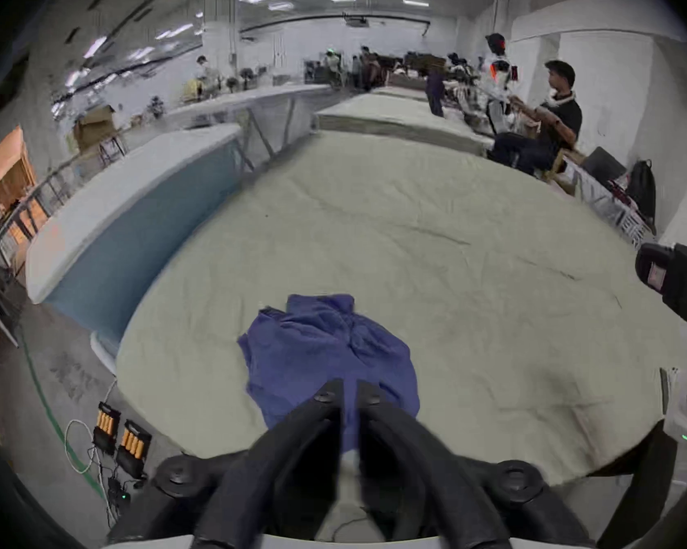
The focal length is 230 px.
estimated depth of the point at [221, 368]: 27 cm.
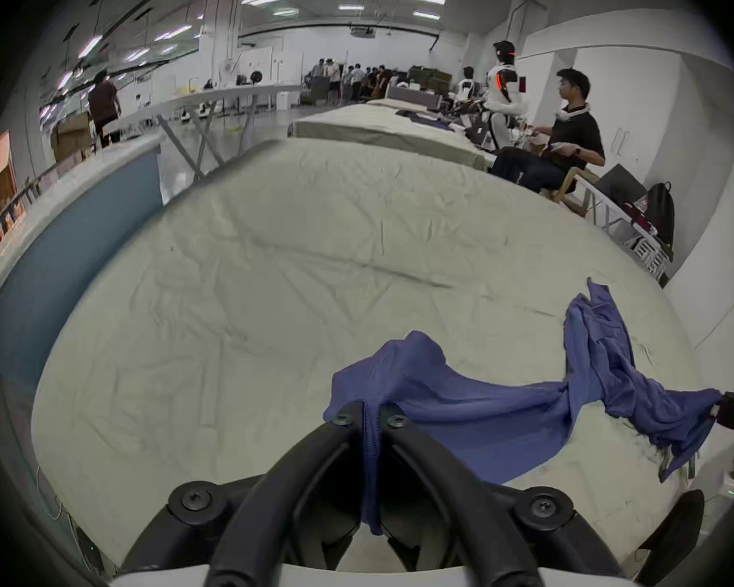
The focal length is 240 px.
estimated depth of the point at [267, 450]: 17 cm.
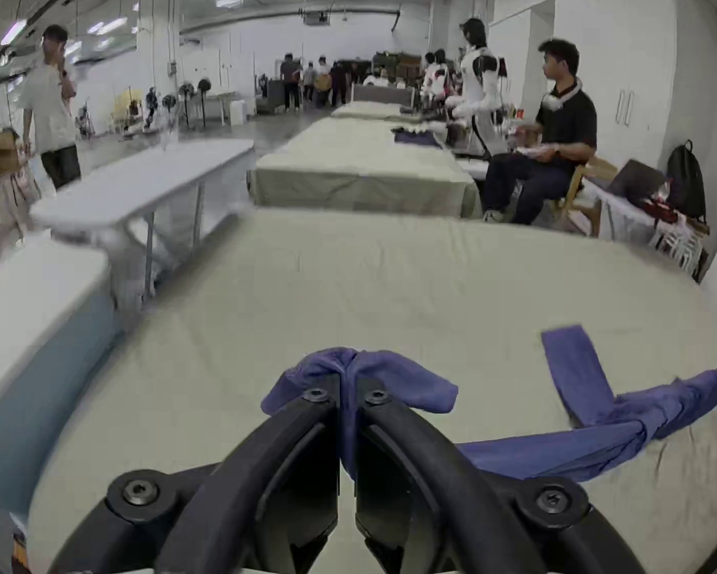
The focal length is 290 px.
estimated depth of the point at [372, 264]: 70 cm.
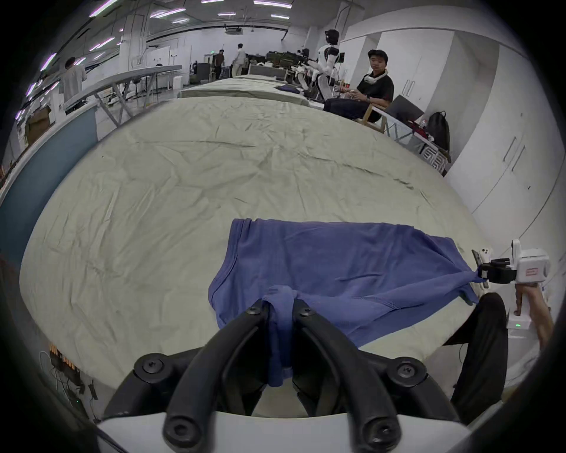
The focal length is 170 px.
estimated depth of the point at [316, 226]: 23 cm.
